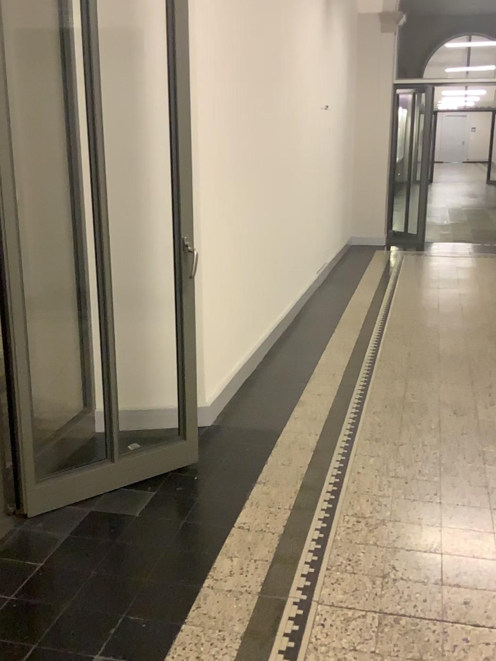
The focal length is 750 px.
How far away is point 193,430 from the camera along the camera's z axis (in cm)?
348

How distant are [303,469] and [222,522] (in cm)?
61

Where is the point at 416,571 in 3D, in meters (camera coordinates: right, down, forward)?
(0.60, 0.85, 2.65)

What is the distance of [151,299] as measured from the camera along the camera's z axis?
3.72 m

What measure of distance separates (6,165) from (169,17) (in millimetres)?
900

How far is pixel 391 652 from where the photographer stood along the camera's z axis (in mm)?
2241

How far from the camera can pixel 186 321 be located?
131 inches

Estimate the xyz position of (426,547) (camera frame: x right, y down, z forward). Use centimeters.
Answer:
(67, 81, 281)

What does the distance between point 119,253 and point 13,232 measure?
38.8 inches

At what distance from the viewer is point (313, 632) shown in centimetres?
234

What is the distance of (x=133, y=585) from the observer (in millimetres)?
2566

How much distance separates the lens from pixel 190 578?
8.58 feet

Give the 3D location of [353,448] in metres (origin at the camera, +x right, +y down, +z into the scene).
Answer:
(0.52, 0.58, 3.71)

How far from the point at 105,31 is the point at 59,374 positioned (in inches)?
65.4

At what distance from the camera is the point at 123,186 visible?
11.8 feet

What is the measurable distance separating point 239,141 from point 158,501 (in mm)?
2197

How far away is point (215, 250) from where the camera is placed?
407cm

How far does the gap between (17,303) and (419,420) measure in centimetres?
226
